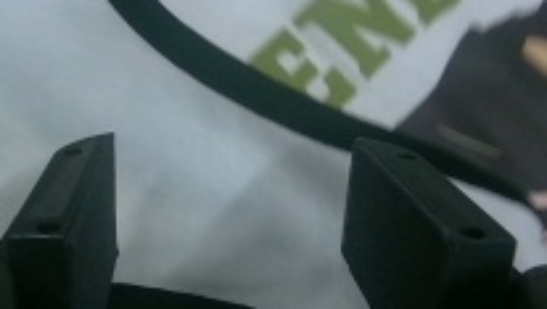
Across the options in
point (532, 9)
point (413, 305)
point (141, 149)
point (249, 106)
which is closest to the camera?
point (413, 305)

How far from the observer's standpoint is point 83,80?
10.5 centimetres

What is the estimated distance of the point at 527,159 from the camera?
0.483 feet

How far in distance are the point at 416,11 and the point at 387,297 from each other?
9.0 cm

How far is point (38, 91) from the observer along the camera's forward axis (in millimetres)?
100

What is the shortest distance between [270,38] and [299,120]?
2.3cm

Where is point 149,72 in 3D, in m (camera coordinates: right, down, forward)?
(-0.025, -0.017, 0.113)

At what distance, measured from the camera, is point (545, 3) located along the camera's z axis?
0.546ft

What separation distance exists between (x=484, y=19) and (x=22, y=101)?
12.0 cm

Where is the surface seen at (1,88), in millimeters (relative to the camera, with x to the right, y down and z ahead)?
(-49, -12, 97)

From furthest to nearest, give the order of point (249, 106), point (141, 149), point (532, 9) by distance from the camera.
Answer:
point (532, 9) > point (249, 106) > point (141, 149)

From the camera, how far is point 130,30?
12.8 centimetres

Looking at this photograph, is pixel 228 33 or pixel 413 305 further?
pixel 228 33

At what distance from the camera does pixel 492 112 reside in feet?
0.491

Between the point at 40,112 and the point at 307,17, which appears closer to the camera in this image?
the point at 40,112

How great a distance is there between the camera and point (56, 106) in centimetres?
10.0

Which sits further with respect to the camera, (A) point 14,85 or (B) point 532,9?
(B) point 532,9

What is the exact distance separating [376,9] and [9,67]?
3.69 inches

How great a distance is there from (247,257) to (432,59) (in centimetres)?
7.9

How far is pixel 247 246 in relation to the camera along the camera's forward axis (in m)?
0.100

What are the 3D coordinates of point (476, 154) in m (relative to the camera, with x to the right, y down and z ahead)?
(0.047, 0.000, 0.144)

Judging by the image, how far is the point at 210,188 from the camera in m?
0.106
